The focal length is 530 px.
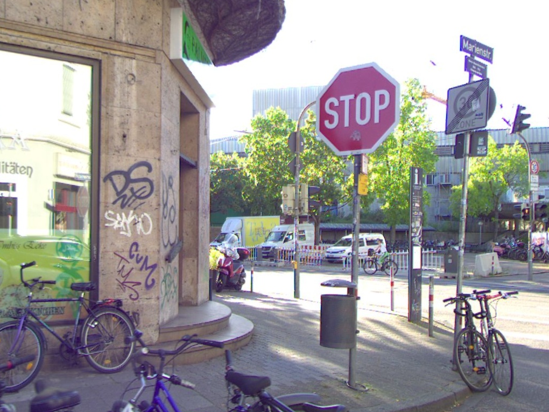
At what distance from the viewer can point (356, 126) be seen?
18.8 ft

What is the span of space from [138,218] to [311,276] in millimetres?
16222

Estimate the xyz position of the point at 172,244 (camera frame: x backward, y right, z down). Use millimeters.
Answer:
(-6611, -1300, 474)

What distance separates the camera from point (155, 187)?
5.98 metres

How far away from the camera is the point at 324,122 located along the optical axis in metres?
5.90

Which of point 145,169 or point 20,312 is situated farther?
point 145,169

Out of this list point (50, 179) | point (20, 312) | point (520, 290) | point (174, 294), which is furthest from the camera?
point (520, 290)

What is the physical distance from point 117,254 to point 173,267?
177 centimetres

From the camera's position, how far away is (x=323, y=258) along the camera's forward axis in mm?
36281

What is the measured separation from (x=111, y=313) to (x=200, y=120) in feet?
13.1

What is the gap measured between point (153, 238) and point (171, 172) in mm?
1079

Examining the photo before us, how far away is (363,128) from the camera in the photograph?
18.6 ft

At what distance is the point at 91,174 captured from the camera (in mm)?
5545

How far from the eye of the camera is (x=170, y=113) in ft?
21.8

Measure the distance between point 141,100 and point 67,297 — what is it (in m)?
2.27

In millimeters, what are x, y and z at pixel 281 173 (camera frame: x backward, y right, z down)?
(-39560, 380, -2297)

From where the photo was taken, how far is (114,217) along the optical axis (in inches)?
223

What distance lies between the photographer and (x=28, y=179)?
945cm

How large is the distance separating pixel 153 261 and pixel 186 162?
8.49 feet

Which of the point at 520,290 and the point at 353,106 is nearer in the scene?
the point at 353,106

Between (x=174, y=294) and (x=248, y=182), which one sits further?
(x=248, y=182)

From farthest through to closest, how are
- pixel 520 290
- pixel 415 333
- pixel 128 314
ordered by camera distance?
pixel 520 290, pixel 415 333, pixel 128 314

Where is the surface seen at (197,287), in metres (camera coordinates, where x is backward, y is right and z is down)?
(-8.37, -1.24, 1.25)
